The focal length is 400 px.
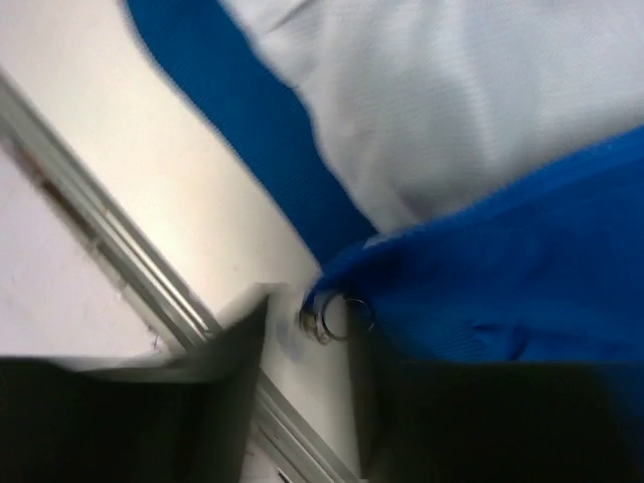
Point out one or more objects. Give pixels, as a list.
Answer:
- small metal ring [338, 317]

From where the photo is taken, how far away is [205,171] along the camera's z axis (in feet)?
0.66

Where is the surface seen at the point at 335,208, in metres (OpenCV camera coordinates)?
(0.006, -0.018, 0.184)

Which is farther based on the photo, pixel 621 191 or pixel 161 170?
pixel 161 170

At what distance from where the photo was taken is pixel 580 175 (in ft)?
0.46

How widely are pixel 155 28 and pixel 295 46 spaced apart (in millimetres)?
62

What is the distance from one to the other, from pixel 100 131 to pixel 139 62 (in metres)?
0.05

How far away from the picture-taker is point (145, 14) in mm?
162

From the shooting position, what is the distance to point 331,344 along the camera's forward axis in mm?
223

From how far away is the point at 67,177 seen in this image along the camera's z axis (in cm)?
22.9

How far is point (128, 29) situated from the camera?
183mm

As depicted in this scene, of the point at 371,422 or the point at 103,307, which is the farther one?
the point at 103,307

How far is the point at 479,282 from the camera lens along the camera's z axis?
0.17 m

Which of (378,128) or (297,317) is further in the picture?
(297,317)

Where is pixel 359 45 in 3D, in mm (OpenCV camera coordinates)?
(14, -73, 142)

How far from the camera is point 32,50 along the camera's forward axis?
0.20 metres

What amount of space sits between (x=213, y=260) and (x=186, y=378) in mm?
166
